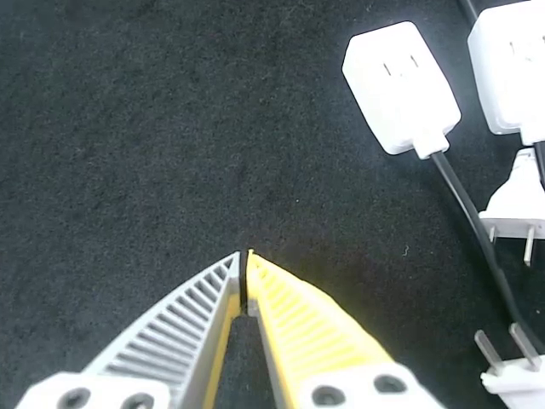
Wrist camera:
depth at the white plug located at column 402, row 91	15.2 cm
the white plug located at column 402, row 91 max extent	5.5 cm
